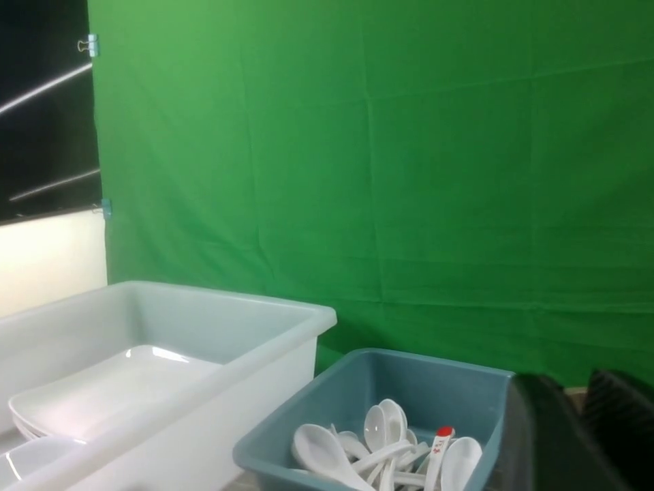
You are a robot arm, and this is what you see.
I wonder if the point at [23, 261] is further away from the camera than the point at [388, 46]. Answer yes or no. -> Yes
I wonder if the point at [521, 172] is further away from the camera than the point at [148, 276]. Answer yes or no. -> No
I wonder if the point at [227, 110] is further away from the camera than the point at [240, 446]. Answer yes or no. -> Yes
